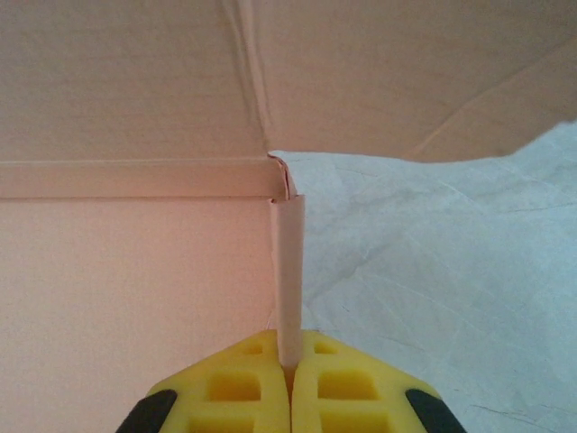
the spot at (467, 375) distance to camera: 17.6 cm
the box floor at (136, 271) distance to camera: 11.7 cm
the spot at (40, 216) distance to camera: 11.9 cm
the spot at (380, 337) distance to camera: 20.0 cm
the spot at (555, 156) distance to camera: 16.9 cm
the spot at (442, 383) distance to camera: 18.2 cm
